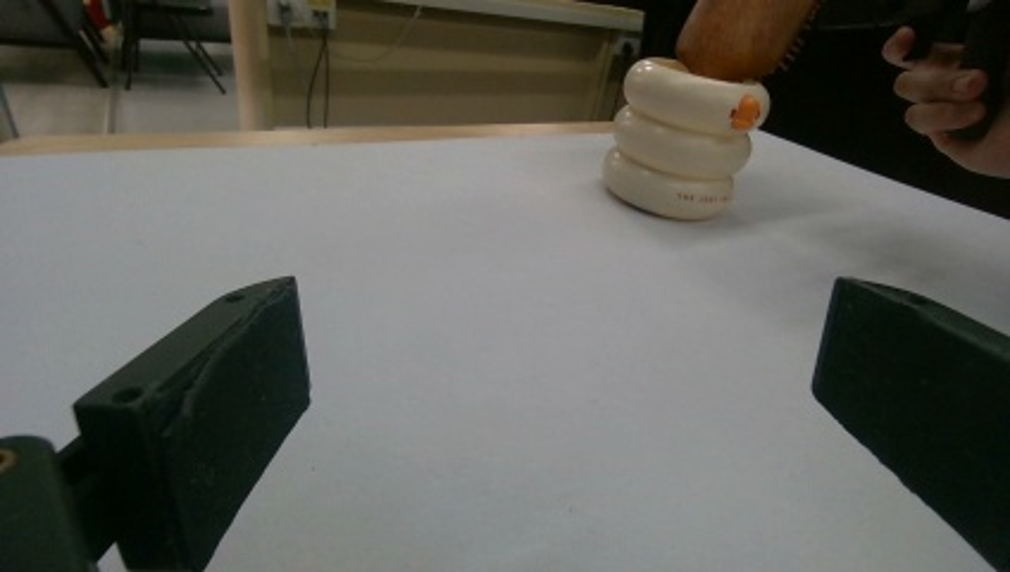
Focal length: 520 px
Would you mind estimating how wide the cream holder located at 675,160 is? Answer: about 9.6 centimetres
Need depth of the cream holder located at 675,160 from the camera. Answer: about 36.2 centimetres
